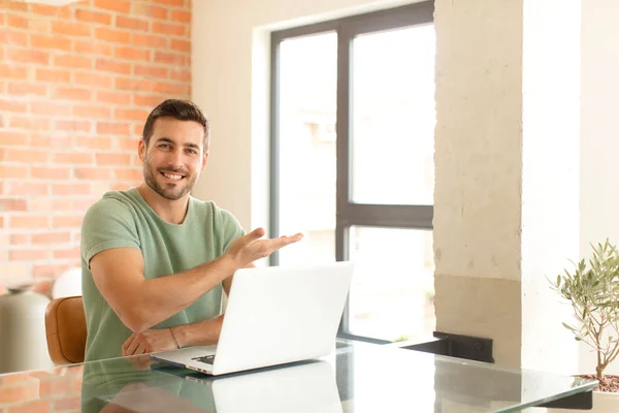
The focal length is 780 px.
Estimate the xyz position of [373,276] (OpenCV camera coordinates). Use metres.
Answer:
(0.34, 0.37, 4.12)

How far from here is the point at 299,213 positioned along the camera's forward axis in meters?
4.37

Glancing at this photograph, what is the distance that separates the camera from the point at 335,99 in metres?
4.08

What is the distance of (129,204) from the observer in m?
2.40

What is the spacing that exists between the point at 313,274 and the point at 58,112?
109 inches

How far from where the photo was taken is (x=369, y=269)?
4094 mm

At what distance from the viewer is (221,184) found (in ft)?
14.5

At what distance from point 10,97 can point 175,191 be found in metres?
1.80

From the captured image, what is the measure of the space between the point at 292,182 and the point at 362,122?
0.59 m

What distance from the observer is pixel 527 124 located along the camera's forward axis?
96.6 inches

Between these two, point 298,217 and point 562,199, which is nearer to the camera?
point 562,199

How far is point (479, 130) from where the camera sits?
255cm

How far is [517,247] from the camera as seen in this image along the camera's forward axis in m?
2.44

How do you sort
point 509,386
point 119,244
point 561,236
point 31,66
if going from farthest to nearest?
point 31,66 → point 561,236 → point 119,244 → point 509,386

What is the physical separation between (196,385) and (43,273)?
9.04 feet

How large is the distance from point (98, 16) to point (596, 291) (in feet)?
9.96

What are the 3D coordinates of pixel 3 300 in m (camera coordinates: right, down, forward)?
(-1.39, 0.43, 3.56)

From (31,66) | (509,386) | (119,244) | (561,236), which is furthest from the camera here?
(31,66)

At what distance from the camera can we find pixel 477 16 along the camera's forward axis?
257 cm

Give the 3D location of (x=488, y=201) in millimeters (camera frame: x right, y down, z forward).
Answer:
(577, -15, 2527)

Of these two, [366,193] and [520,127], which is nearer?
[520,127]

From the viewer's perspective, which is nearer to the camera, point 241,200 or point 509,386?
point 509,386

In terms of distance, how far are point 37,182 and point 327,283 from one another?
267 cm
